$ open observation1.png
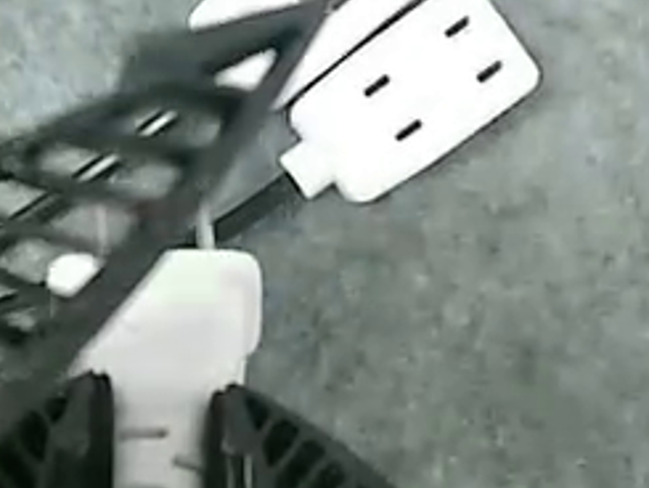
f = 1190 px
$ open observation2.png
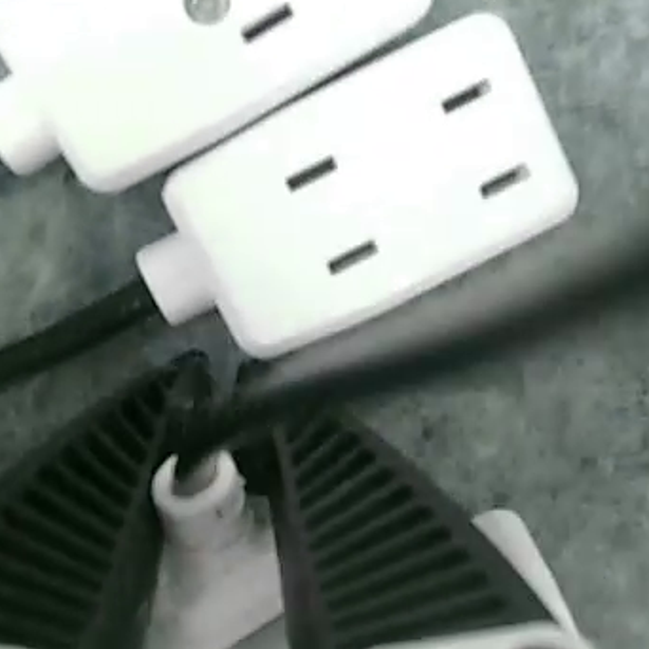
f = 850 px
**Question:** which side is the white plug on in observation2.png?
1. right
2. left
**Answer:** 2

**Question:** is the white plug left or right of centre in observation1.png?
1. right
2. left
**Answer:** 1

